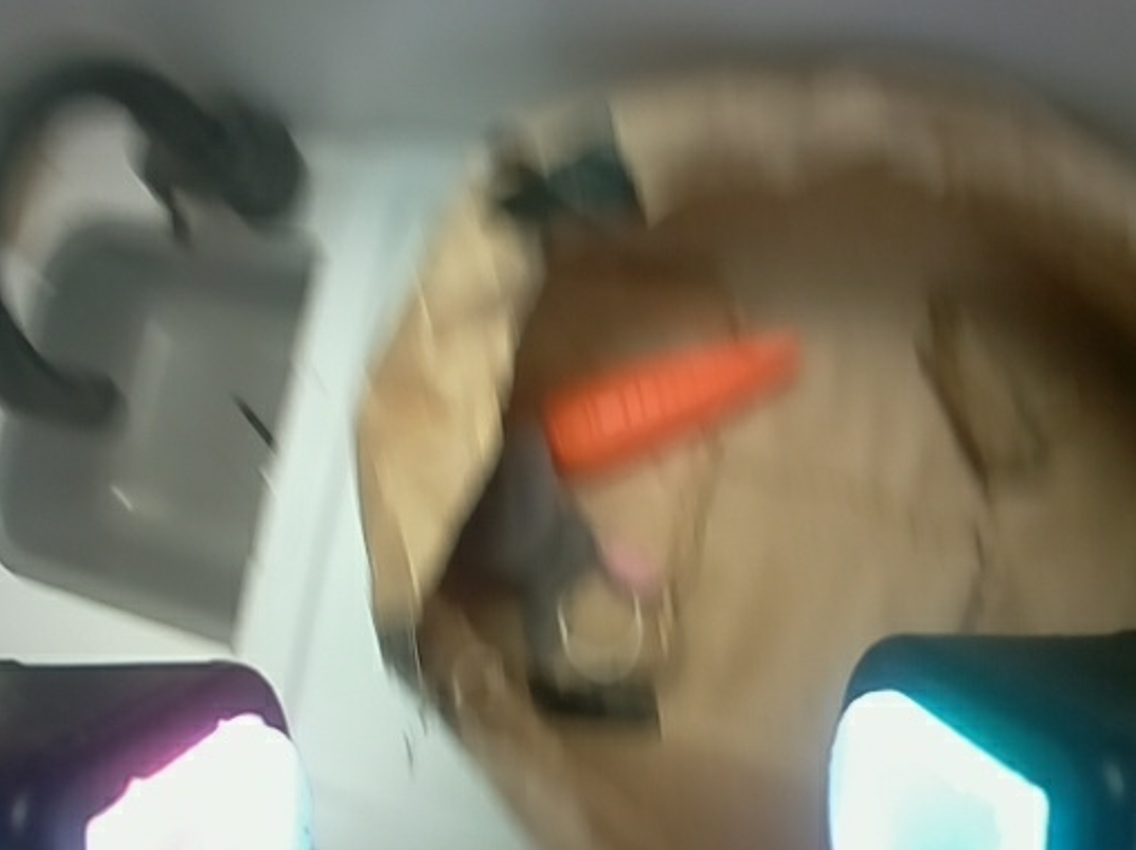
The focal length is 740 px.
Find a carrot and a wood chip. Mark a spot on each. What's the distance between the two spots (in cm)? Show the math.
Carrot: at (670, 402), depth ≈ 29.0 cm
Wood chip: at (976, 382), depth ≈ 27.5 cm
Gap in the image plane ≈ 11.6 cm
Depth gap = 29.0 - 27.5 = 1.5 cm
Distance = √(gap in the image plane² + depth gap²) = √(11.6² + 1.5²) = 11.7 cm
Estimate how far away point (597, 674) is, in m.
0.28
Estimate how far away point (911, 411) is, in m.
0.28
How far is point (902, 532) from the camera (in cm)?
27.6
